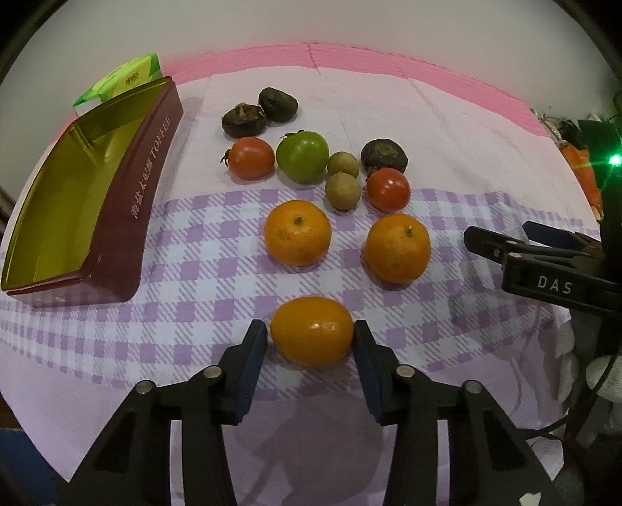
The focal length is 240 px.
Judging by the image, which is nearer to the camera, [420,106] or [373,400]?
[373,400]

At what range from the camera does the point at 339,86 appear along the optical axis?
238 mm

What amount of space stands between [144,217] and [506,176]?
0.374 meters

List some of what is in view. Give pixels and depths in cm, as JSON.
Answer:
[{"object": "toffee tin", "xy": [128, 217], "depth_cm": 12.4}]

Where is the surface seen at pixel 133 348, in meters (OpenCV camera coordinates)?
(-0.114, 0.054, 0.118)

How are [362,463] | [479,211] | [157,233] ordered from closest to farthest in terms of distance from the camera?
1. [362,463]
2. [157,233]
3. [479,211]

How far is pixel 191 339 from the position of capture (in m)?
0.124

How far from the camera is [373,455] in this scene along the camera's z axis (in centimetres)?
10.0

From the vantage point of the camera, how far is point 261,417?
0.107 m

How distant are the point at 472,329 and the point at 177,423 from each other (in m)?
0.200

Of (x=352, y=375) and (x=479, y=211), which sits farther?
(x=479, y=211)

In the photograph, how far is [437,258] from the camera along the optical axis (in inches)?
6.09

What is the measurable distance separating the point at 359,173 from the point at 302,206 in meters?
0.074

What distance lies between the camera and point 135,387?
6.0 centimetres

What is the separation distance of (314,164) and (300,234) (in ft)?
0.197

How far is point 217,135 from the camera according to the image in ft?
0.625

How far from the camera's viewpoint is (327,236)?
0.132 metres

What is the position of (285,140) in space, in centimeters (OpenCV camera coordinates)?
(-1.7, -8.6, 15.0)
